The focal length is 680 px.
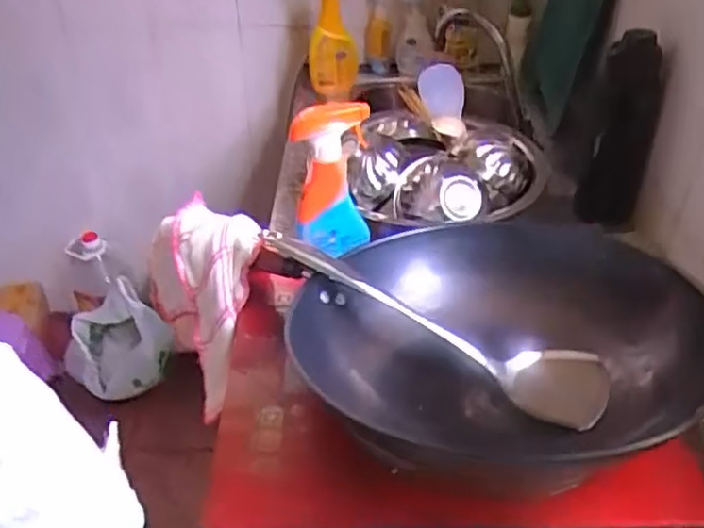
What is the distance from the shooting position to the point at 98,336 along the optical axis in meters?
1.715

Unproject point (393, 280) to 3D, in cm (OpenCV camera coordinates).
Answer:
(4.6, 1.8, 74.3)

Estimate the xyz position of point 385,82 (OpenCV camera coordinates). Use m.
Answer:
(0.072, -0.389, 1.459)

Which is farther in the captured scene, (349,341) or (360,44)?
(360,44)

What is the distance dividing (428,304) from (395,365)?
0.106 metres

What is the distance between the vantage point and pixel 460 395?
0.641 m

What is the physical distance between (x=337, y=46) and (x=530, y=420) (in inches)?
40.01

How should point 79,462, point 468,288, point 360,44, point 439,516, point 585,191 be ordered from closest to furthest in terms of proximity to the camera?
point 79,462, point 439,516, point 468,288, point 585,191, point 360,44

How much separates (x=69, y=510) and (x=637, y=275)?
1.644 ft

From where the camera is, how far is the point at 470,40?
1.355 meters

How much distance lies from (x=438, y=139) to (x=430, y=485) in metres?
0.620

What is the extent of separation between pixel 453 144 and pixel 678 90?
1.233 feet

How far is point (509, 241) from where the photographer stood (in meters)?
0.729

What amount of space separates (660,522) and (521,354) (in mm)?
198

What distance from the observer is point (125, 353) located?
1.712m

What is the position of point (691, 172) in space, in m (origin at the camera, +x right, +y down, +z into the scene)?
(0.580, -0.157, 1.165)

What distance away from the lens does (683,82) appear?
1.038 meters

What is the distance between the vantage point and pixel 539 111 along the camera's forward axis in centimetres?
134.8

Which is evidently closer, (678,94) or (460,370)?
(460,370)

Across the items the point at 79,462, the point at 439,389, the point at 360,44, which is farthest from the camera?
the point at 360,44

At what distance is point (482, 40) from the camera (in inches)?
50.72

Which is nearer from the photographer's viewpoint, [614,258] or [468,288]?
[614,258]

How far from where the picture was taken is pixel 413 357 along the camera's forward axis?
0.660 meters
